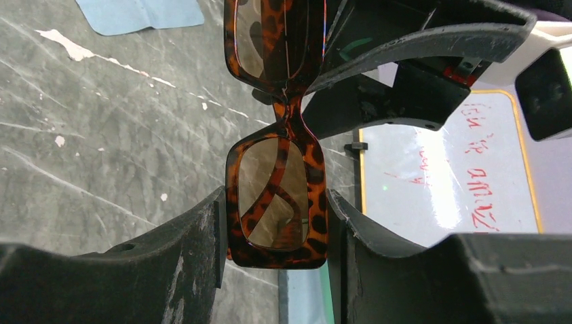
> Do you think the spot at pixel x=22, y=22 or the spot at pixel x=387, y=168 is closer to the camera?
spot at pixel x=22, y=22
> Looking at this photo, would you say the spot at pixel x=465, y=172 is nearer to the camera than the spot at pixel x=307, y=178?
no
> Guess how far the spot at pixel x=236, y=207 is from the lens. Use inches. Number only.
5.2
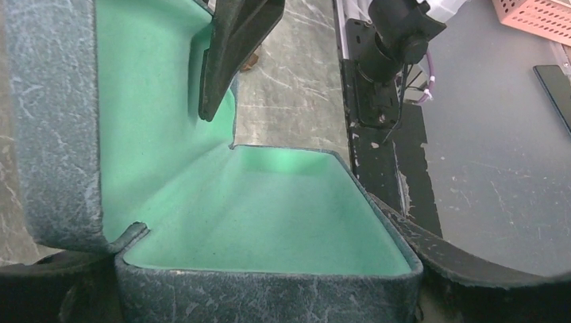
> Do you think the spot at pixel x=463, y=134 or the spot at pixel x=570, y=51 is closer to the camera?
spot at pixel x=463, y=134
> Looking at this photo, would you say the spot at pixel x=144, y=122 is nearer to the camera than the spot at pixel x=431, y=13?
yes
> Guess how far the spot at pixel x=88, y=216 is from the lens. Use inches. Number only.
2.9
